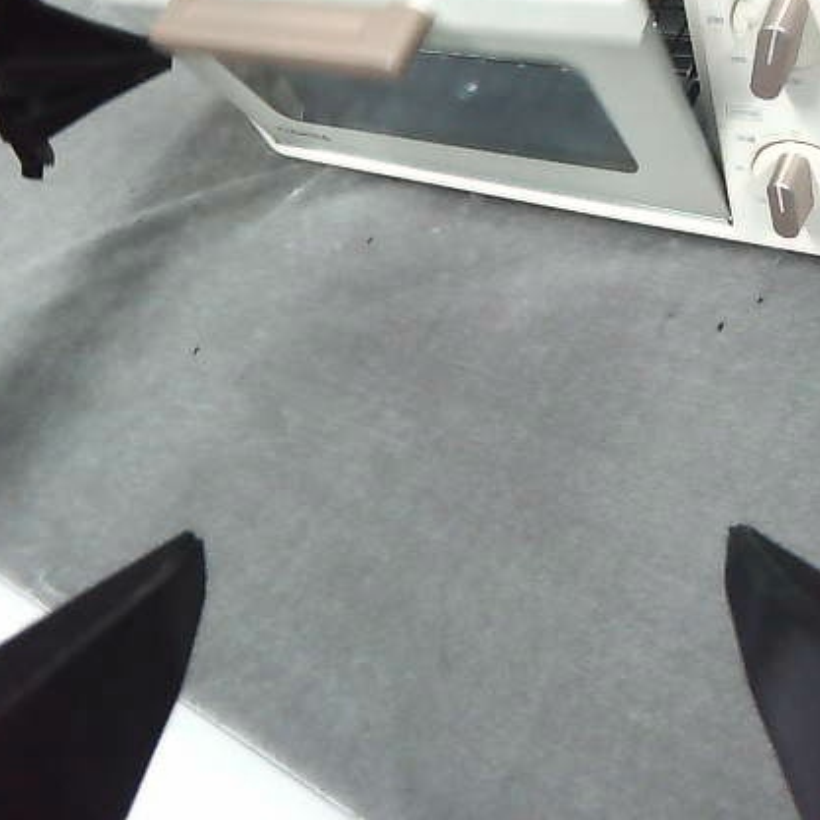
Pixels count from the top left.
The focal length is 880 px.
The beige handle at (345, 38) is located 11 inches from the end effector's fingertips.
